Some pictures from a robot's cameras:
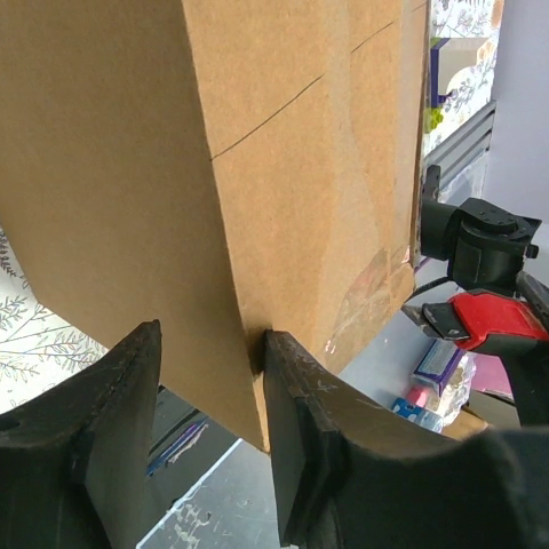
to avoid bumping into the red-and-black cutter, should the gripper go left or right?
Left.
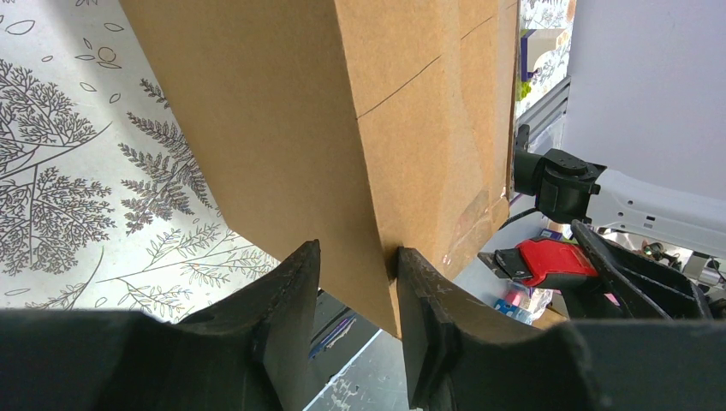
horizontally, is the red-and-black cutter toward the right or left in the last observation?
Right.
